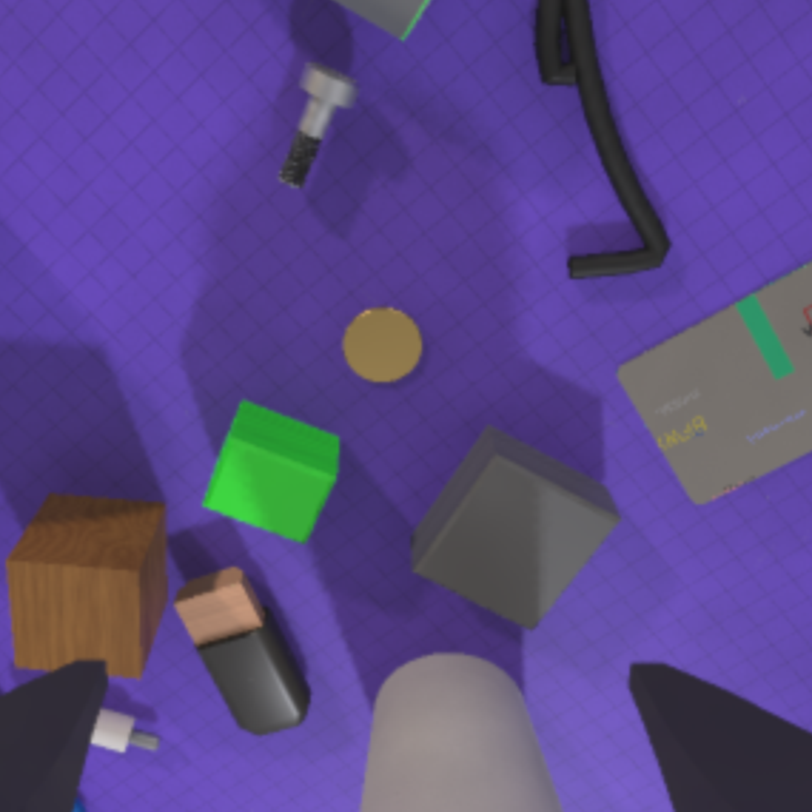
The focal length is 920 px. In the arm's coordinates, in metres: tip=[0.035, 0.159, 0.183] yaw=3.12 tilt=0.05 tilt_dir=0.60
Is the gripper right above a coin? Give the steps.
Coin: at (383, 343)
Spot straight below the gripper: (370, 333)
Offset right in the image: about 0.004 m
Offset up in the image: about -0.003 m
Image right, in the arm's axes = (cos(yaw), sin(yaw)) = (cos(3.12), sin(3.12)) = (-1.000, 0.022)
Image up, in the arm's axes = (-sin(yaw), cos(yaw)) = (-0.022, -1.000)
Move = offset right * image right + offset up * image up = 0.004 * (-1.000, 0.022) + (-0.003) * (-0.022, -1.000) = (-0.004, 0.003) m
Goal = tip + move = (0.035, 0.159) + (-0.004, 0.003) = (0.031, 0.162) m
Distance to move = sqrt((-0.004)^2 + 0.003^2) = 0.005 m
Lined up (within 0.02 m)? 0.005 < 0.02, so yes
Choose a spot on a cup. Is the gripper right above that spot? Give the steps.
Cup: at (460, 784)
Spot straight below the gripper: (370, 333)
Offset right in the image: about 0.025 m
Offset up in the image: about -0.109 m
Image right, in the arm's axes = (cos(yaw), sin(yaw)) = (cos(3.12), sin(3.12)) = (-1.000, 0.022)
Image up, in the arm's axes = (-sin(yaw), cos(yaw)) = (-0.022, -1.000)
Move = offset right * image right + offset up * image up = 0.025 * (-1.000, 0.022) + (-0.109) * (-0.022, -1.000) = (-0.023, 0.110) m
Goal = tip + move = (0.035, 0.159) + (-0.023, 0.110) = (0.012, 0.269) m
Distance to move = sqrt((-0.023)^2 + 0.110^2) = 0.112 m
Lined up (within 0.02 m)? 0.112 >= 0.02, so no
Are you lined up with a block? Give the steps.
Block: at (274, 471)
Spot straight below the gripper: (370, 333)
Offset right in the image: about -0.026 m
Offset up in the image: about -0.033 m
Image right, in the arm's axes = (cos(yaw), sin(yaw)) = (cos(3.12), sin(3.12)) = (-1.000, 0.022)
Image up, in the arm's axes = (-sin(yaw), cos(yaw)) = (-0.022, -1.000)
Move = offset right * image right + offset up * image up = -0.026 * (-1.000, 0.022) + (-0.033) * (-0.022, -1.000) = (0.027, 0.032) m
Goal = tip + move = (0.035, 0.159) + (0.027, 0.032) = (0.062, 0.191) m
Distance to move = sqrt(0.027^2 + 0.032^2) = 0.042 m
Lined up (within 0.02 m)? 0.042 >= 0.02, so no
